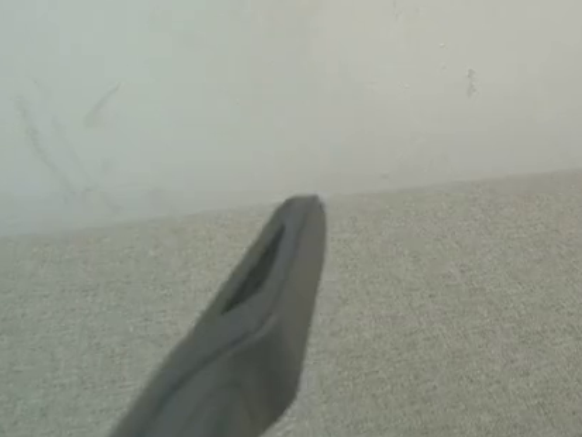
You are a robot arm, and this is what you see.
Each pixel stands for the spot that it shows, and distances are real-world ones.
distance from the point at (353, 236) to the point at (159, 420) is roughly 0.215 m
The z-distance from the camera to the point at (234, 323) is 0.085 m.
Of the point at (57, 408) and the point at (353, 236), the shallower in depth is the point at (57, 408).
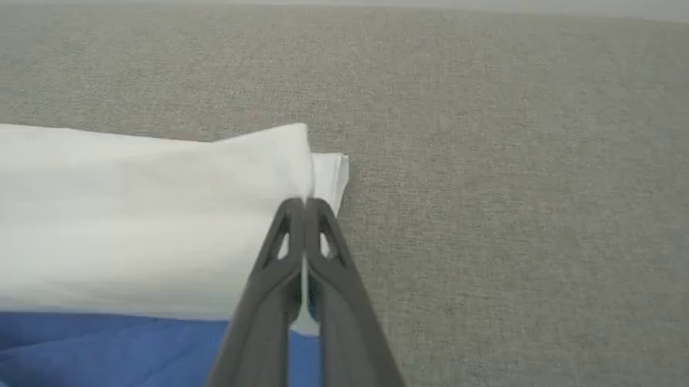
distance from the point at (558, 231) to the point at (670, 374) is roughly 0.078 m
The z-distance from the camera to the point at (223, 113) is 0.269 m.
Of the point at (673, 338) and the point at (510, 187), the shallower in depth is the point at (673, 338).
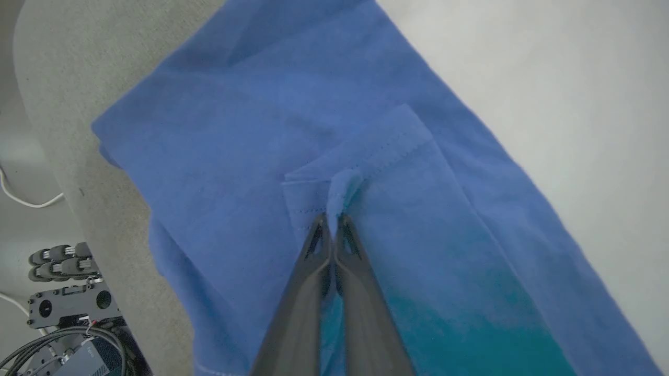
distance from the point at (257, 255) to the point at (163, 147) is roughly 0.079 m
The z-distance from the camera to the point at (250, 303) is 0.122 m.
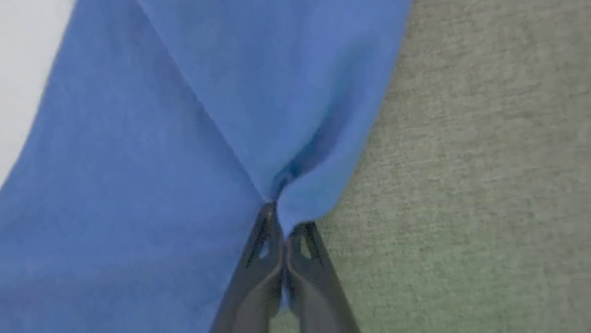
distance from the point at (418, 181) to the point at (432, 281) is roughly 0.027 m
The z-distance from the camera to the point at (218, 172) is 0.103 m.
